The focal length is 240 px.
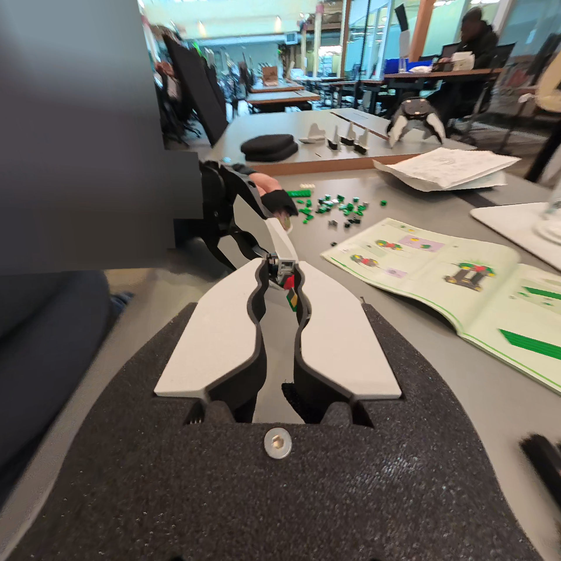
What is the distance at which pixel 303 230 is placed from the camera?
1.334 feet

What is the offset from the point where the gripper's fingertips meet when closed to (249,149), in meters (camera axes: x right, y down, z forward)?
(-0.085, -0.345, 0.494)

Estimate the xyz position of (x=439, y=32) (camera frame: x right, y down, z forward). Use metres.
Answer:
(2.996, -4.691, 4.448)

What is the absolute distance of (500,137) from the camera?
11.398 ft

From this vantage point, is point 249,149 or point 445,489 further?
point 249,149

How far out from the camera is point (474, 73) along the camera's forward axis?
91.13 inches

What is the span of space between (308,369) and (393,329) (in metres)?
0.04

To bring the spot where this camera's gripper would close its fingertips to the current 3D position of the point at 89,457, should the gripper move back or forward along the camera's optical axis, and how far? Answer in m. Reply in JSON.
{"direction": "back", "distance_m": 0.093}

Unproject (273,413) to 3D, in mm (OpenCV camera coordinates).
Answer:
(-6, 106, 188)

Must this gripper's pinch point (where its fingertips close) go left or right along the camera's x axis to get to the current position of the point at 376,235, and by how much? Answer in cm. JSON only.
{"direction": "right", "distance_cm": 15.4}

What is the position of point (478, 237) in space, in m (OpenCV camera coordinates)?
(0.304, -0.066, 0.362)

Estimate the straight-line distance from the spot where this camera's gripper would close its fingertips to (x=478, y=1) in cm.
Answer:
704.3

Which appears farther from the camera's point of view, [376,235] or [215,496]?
[376,235]

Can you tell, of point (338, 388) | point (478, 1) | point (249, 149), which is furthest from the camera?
point (478, 1)

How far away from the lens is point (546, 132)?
3433 mm

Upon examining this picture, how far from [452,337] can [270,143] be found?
2.008 feet

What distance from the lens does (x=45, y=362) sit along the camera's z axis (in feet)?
0.61

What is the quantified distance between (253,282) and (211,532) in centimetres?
7.9

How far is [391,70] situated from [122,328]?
4423mm

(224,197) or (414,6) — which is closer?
(224,197)

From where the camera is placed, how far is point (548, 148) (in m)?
1.68

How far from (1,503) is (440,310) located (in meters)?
0.38

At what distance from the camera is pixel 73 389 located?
0.21 meters

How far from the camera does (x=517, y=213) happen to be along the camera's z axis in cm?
40.4

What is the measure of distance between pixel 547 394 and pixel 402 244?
22.6cm

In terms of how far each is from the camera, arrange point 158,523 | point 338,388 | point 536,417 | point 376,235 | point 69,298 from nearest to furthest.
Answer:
point 158,523, point 338,388, point 536,417, point 69,298, point 376,235

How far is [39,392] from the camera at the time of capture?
178mm
